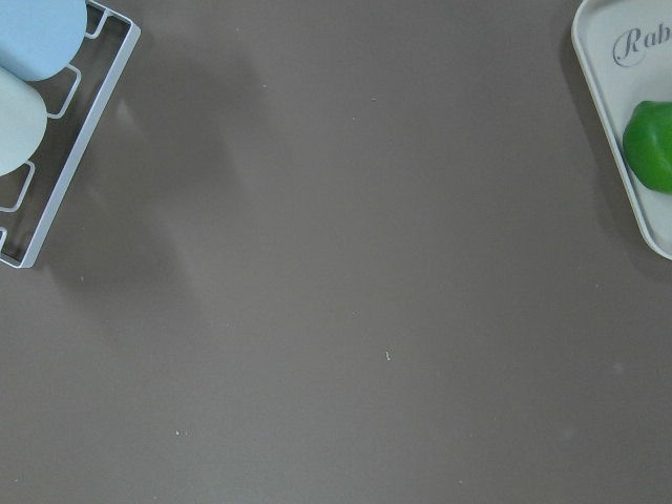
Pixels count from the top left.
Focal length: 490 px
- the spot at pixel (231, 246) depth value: 402 mm
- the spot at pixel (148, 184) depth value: 407 mm
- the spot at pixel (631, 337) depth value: 380 mm
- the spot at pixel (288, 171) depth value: 399 mm
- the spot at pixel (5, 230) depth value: 412 mm
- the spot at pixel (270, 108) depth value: 399 mm
